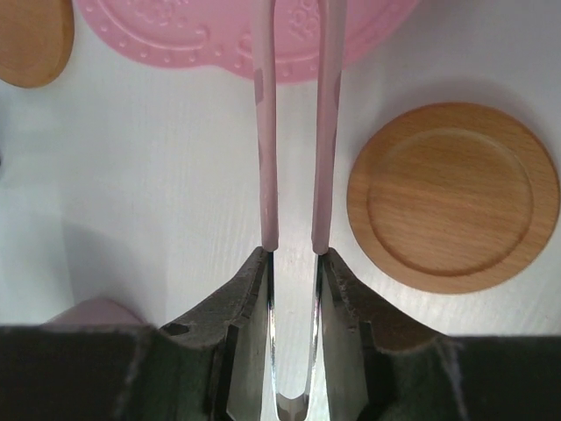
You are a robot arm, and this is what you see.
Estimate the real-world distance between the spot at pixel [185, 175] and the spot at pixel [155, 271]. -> 3.0 in
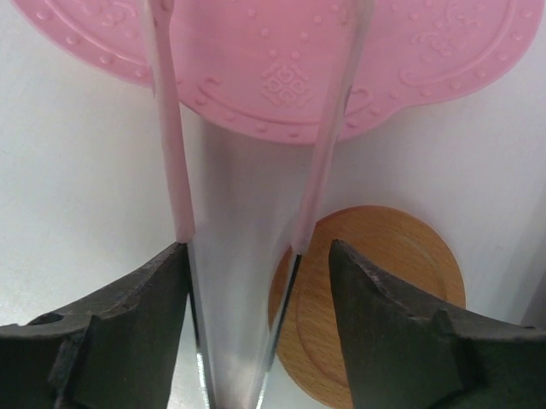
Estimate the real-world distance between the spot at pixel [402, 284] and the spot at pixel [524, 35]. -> 5.3 in
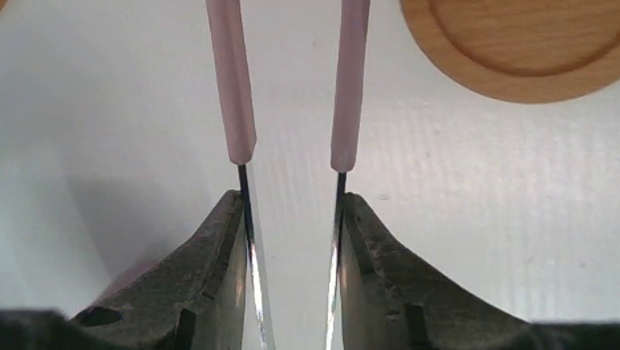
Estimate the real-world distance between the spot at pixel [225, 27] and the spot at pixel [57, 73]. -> 8.0 in
